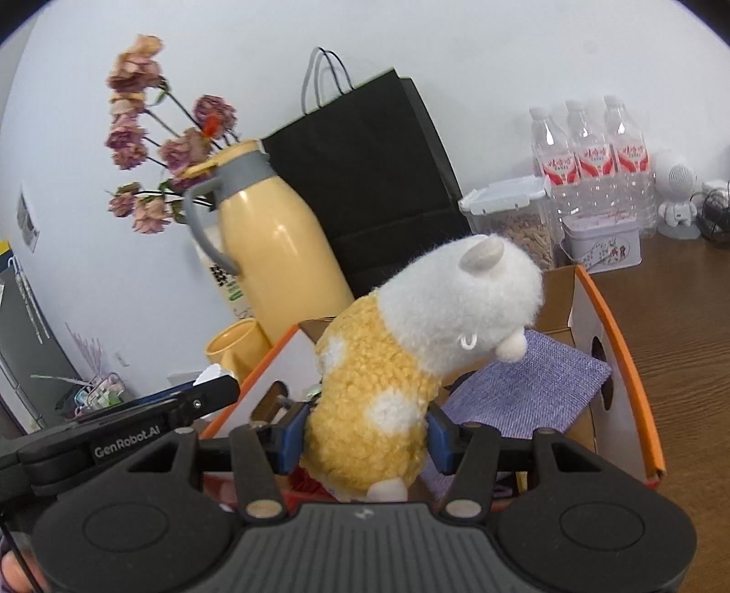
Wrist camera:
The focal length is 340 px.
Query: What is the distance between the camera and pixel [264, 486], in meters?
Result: 0.064 m
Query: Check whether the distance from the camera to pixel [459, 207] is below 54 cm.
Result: yep
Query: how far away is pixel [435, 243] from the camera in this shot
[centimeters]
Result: 45.6 cm
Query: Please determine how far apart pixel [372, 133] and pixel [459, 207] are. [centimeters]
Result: 15.4 cm
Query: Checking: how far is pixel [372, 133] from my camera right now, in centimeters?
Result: 40.0 cm
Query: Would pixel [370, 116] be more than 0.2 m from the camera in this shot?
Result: yep
